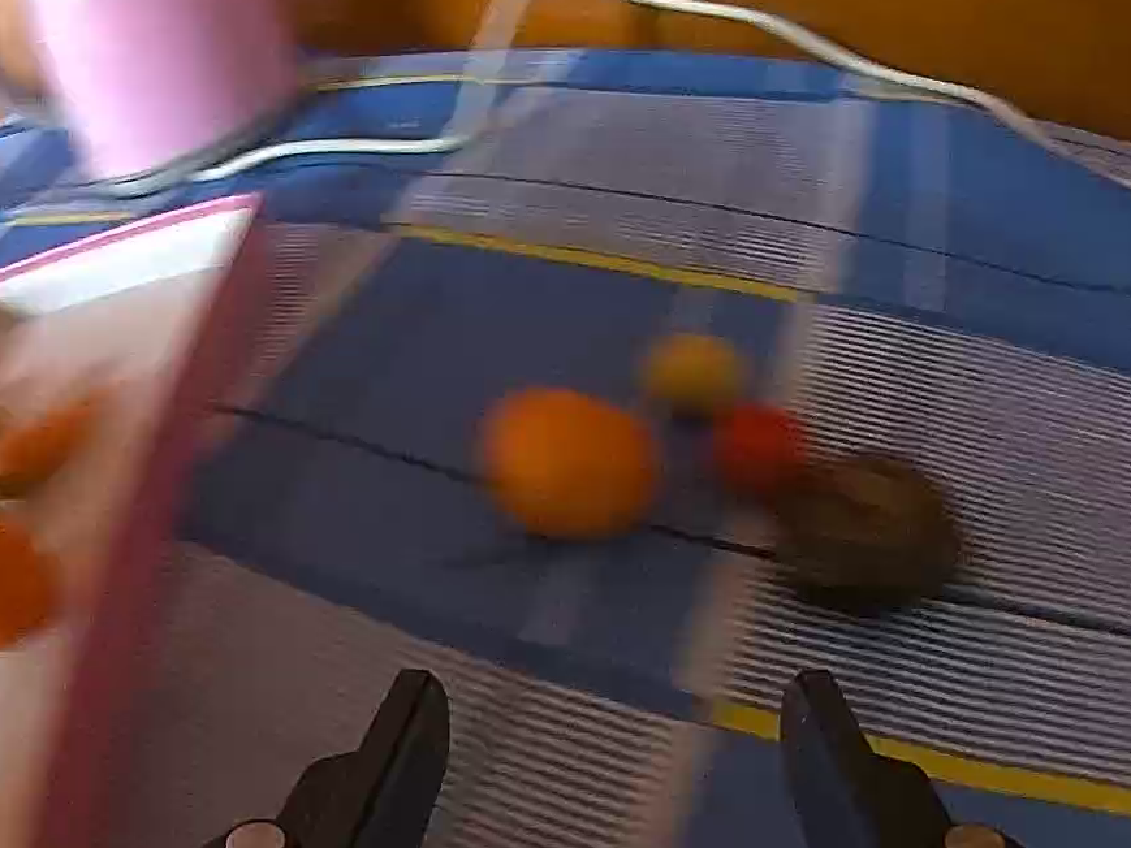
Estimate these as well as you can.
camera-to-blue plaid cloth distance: 267 mm
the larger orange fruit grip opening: 44 mm
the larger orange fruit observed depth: 186 mm
